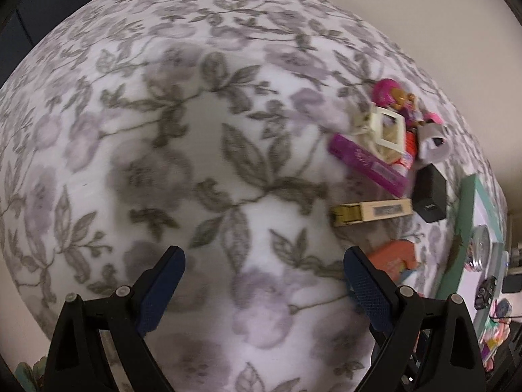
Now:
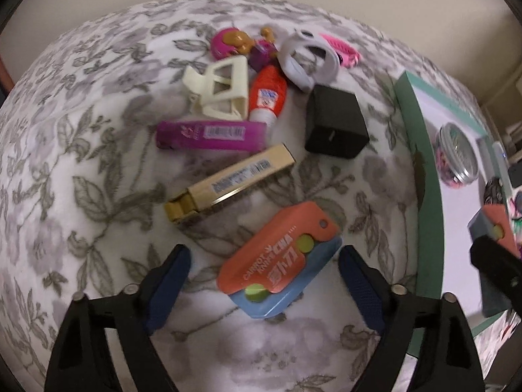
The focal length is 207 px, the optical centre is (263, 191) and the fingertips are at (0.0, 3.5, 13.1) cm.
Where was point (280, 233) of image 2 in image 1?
[395, 255]
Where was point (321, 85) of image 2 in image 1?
[433, 165]
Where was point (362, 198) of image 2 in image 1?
[423, 251]
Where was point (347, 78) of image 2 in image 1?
[440, 160]
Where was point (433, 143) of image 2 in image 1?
[470, 234]
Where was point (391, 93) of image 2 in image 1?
[458, 184]
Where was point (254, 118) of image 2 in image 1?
[396, 169]
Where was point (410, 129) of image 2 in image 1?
[461, 217]
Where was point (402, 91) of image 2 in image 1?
[467, 188]
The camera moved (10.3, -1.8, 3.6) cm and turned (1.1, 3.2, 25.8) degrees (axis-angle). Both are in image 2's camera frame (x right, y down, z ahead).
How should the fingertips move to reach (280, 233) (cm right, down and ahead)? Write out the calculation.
In image 1: (395, 255)
Lens distortion: too large to triangulate
Depth by eye ≈ 10.5 cm
Right of the camera = (x − centre x) × depth / focal length = (280 − 263) × 10.5 / 207 = 0.9 cm
Down from the camera = (y − centre y) × depth / focal length = (233 − 191) × 10.5 / 207 = 2.1 cm
Offset = (right, down, depth) − fingertips = (0.9, 2.1, 10.5) − (0.0, 3.5, 13.1) = (0.9, -1.4, -2.6) cm
Is that point where the fingertips would close? no
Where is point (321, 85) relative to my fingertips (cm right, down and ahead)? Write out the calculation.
In image 1: (433, 165)
Lens distortion: too large to triangulate
Depth by eye ≈ 14.2 cm
Right of the camera ≈ 4.5 cm
Down from the camera ≈ -8.4 cm
Offset = (right, down, depth) − fingertips = (4.5, -8.4, 14.2) − (0.0, 3.5, 13.1) = (4.5, -11.9, 1.1) cm
Is that point where the fingertips would close? no
